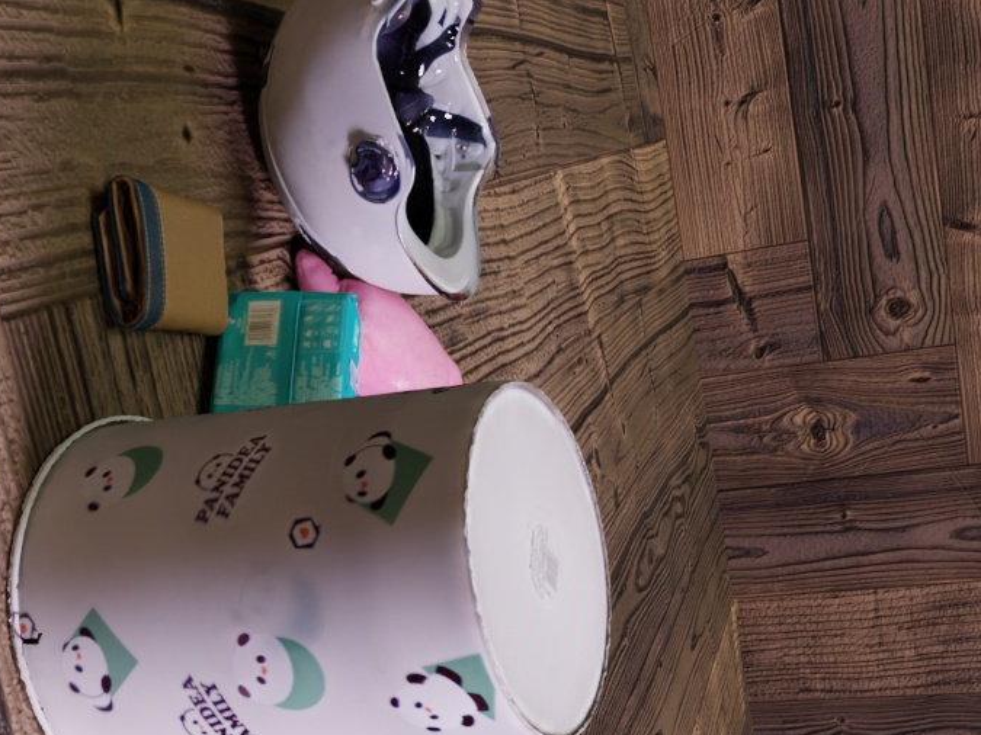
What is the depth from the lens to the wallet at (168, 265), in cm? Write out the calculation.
Edge pixels: (131, 177), (131, 330)
Physical size across the view ≈ 9.5 cm
Size in the image = 330 - 177 = 153 px
Focal length ≈ 1330 px
Depth = focal length × physical size / size in the image = 1330 × 9.5 / 153 = 82.6 cm
